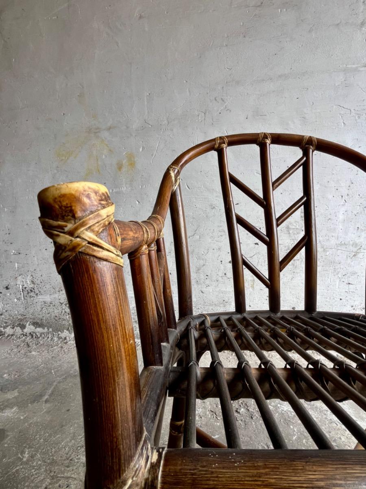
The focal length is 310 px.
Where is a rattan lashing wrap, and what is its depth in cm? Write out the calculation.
Location: (83, 237)
Edge pixels: (49, 237), (119, 236)
Apparent span = sqrt((119 - 49)**2 + (237 - 236)**2) = 70 px
Physical span ~ 4.9 cm
Depth = focal length * physical span / apparent span = 310 * 4.9 / 70 = 21.7 cm
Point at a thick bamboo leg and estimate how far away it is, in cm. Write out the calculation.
Location: (176, 418)
Edge pixels: (175, 447), (182, 356)
Apparent span = sqrt((182 - 175)**2 + (447 - 356)**2) = 91 px
Physical span ~ 16.6 cm
Depth = focal length * physical span / apparent span = 310 * 16.6 / 91 = 56.5 cm
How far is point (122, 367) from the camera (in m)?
0.240
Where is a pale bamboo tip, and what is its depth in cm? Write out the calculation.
Location: (72, 200)
Edge pixels: (39, 205), (108, 195)
Apparent span = sqrt((108 - 39)**2 + (205 - 195)**2) = 70 px
Physical span ~ 4.8 cm
Depth = focal length * physical span / apparent span = 310 * 4.8 / 70 = 21.3 cm
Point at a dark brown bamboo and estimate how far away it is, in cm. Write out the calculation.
Location: (271, 229)
Edge pixels: (263, 142), (276, 311)
Apparent span = sqrt((276 - 263)**2 + (311 - 142)**2) = 169 px
Physical span ~ 34.6 cm
Depth = focal length * physical span / apparent span = 310 * 34.6 / 169 = 63.5 cm
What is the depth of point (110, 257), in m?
0.228
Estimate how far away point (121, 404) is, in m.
0.240
